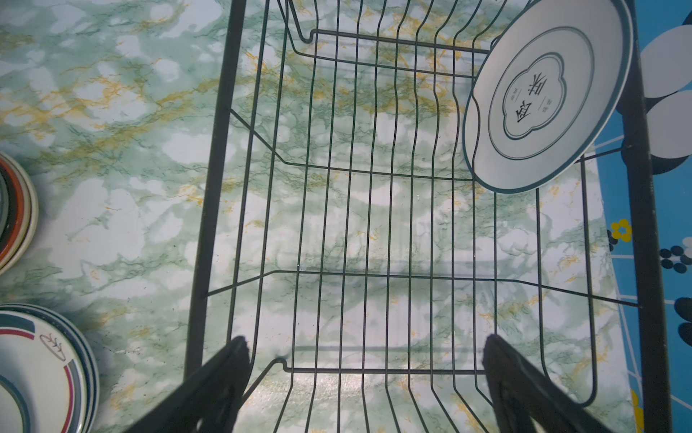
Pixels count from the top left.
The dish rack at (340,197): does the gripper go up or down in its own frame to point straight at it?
down

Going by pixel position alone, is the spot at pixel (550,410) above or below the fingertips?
below

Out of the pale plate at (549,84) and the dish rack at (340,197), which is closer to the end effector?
dish rack

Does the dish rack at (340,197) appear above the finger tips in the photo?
yes

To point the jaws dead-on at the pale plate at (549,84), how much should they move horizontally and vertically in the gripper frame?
17.7 cm right, then 8.6 cm up

